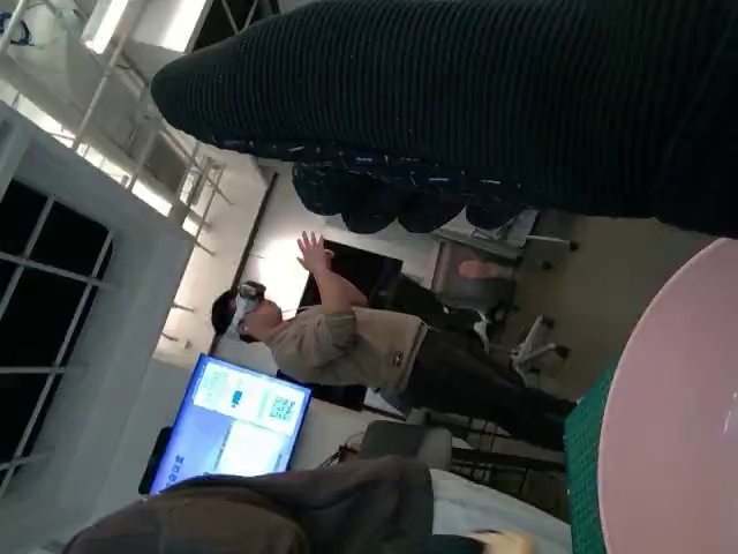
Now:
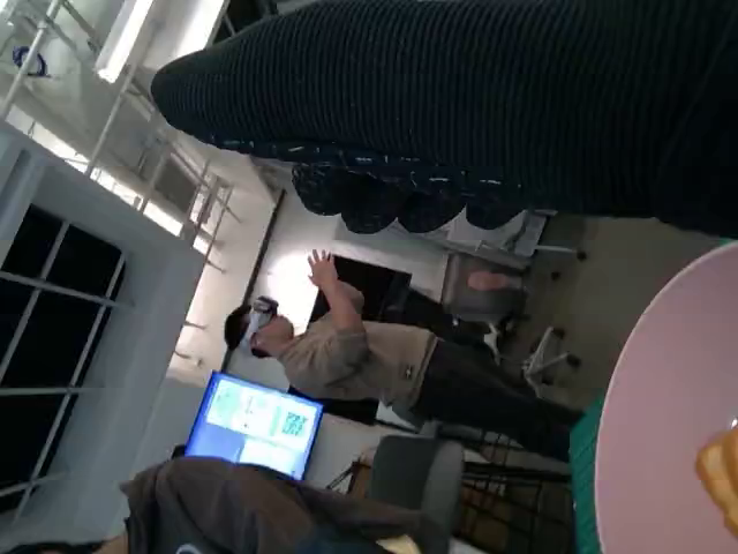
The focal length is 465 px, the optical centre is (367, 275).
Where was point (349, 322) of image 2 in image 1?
[339, 306]
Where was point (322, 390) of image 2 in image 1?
[310, 374]
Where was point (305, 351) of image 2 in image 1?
[293, 334]
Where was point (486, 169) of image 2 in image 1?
on the gripper
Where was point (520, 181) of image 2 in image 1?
on the gripper
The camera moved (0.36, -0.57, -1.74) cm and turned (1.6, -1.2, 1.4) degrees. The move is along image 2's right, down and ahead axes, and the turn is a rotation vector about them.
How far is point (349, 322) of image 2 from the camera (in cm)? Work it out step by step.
Same point in image 1: (339, 306)
Lens distortion: small
With the camera's turn undone = (339, 306) rotated by (-1.6, 1.2, -1.4) degrees = (350, 320)
Shift in y = 320 - 322 = -2 px, too small to triangulate
Estimated depth ≈ 143.3 cm
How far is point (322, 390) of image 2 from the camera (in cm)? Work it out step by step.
Same point in image 1: (310, 374)
Lens distortion: small
With the camera's turn undone = (310, 374) rotated by (-1.6, 1.2, -1.4) degrees = (322, 389)
Shift in y = 389 - 390 = -1 px, too small to triangulate
Estimated depth ≈ 150.9 cm
